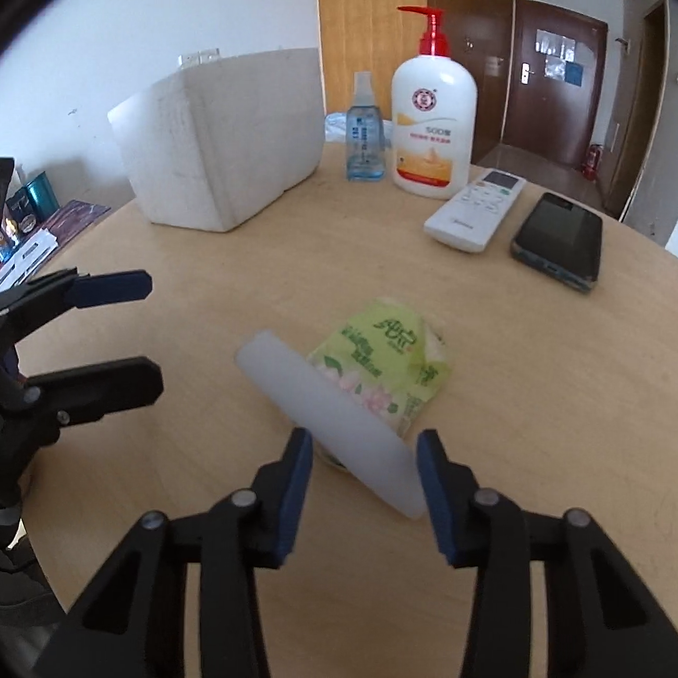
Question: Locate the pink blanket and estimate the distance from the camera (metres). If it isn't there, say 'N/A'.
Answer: N/A

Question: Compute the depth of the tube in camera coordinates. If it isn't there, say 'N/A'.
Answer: approx. 0.12m

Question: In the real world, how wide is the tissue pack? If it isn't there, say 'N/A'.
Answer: approx. 0.05m

